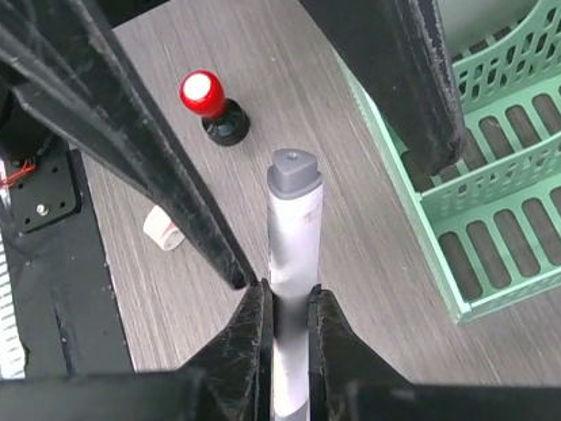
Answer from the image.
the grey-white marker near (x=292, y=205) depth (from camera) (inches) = 4.7
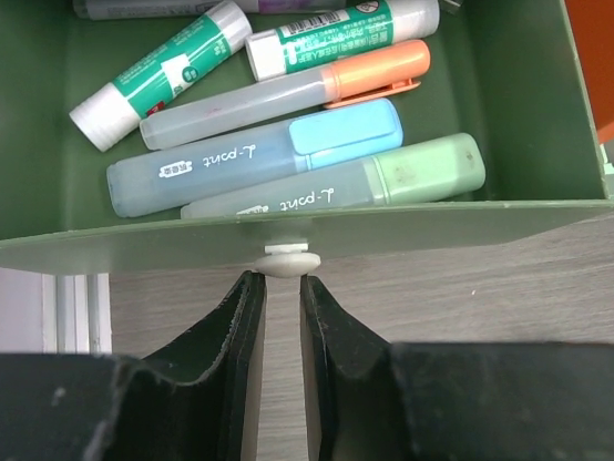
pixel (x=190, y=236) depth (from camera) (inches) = 4.8
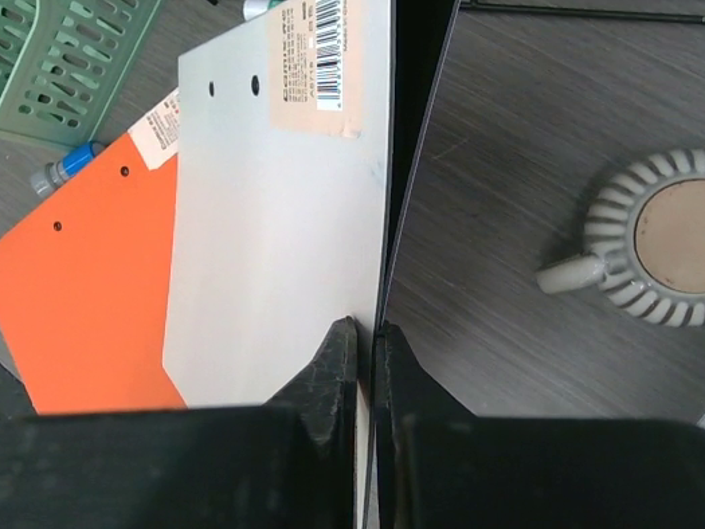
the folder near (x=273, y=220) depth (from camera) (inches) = 7.7
